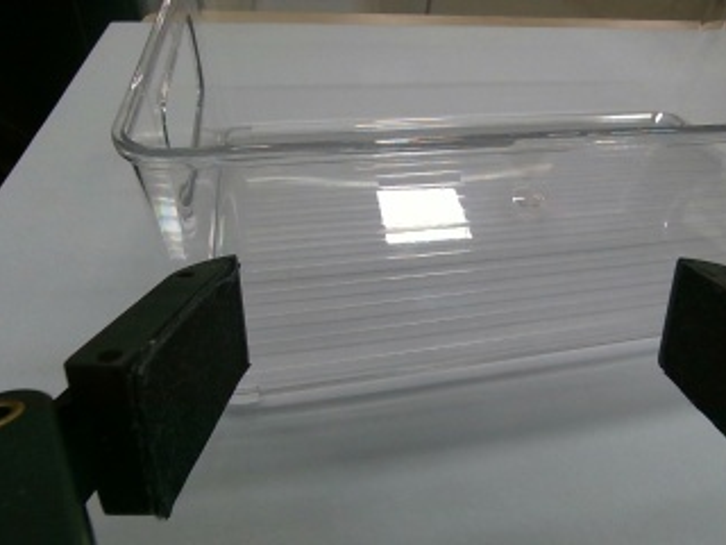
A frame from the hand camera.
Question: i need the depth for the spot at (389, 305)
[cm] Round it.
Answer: 18cm

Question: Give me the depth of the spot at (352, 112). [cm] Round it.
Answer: 28cm

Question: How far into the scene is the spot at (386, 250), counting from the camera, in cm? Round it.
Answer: 20cm

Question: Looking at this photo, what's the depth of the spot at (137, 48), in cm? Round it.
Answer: 33cm

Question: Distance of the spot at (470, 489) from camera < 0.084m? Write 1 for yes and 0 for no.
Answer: 0

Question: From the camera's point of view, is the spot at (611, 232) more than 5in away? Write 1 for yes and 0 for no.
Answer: 1

